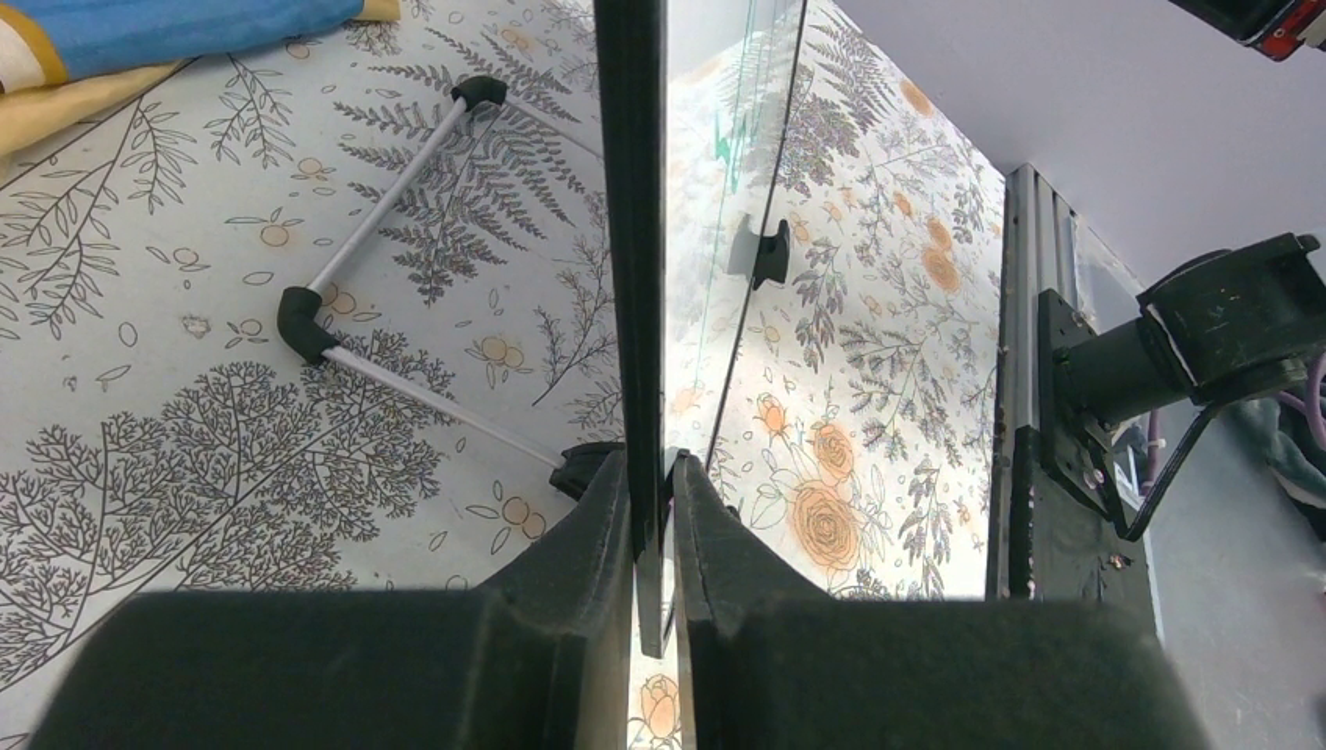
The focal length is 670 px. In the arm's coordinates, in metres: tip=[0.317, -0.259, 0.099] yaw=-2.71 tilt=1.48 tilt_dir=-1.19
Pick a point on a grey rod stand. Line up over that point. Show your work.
Grey rod stand: at (351, 247)
Going straight down, the gripper lands at: (511, 574)
Gap right in the picture ≈ -0.074 m
Gap up in the picture ≈ 0.099 m
Picture right, in the arm's axes = (cos(yaw), sin(yaw)) = (cos(-2.71), sin(-2.71)) = (-0.908, -0.418)
Picture up, in the arm's axes = (-sin(yaw), cos(yaw)) = (0.418, -0.908)
Move = gap right * picture right + gap up * picture up = -0.074 * (-0.908, -0.418) + 0.099 * (0.418, -0.908) = (0.109, -0.059) m
New position = tip + move = (0.317, -0.259) + (0.109, -0.059) = (0.426, -0.318) m
Distance to move = sqrt(0.109^2 + (-0.059)^2) = 0.124 m
Lined up before the move (within 0.02 m)? 0.124 >= 0.02, so no
